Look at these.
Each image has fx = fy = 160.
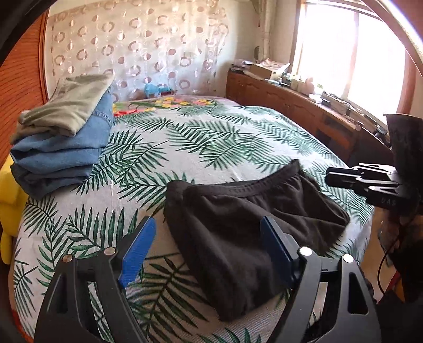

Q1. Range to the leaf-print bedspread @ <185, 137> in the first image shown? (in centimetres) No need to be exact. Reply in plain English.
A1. Depth: 30 centimetres.

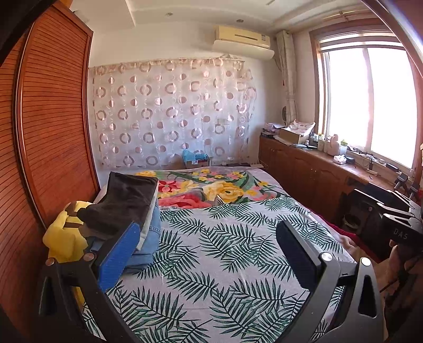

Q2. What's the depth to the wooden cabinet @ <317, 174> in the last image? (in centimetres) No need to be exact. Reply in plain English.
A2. 133 centimetres from the camera.

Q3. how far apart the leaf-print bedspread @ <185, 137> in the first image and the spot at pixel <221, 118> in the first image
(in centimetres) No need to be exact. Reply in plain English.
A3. Roughly 13 centimetres in a straight line.

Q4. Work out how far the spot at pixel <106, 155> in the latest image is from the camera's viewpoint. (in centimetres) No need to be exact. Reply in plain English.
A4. Approximately 192 centimetres.

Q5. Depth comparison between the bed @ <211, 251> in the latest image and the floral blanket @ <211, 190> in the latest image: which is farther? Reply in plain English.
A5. The floral blanket sits farther back.

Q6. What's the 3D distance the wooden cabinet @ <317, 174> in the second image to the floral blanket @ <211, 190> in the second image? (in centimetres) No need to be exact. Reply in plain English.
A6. Best guess: 105 centimetres.

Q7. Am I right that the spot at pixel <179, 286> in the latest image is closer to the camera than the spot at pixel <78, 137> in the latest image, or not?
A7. Yes

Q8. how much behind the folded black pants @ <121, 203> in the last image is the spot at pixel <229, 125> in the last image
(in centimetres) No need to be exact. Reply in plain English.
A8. It's 177 centimetres deeper.

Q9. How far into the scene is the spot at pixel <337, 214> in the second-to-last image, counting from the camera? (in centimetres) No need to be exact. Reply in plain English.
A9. 17 centimetres.

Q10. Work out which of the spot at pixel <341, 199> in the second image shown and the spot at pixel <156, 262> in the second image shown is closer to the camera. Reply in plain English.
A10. The spot at pixel <156, 262> in the second image shown, it seems.

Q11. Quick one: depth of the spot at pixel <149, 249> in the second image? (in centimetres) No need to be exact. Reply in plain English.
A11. Its depth is about 32 centimetres.

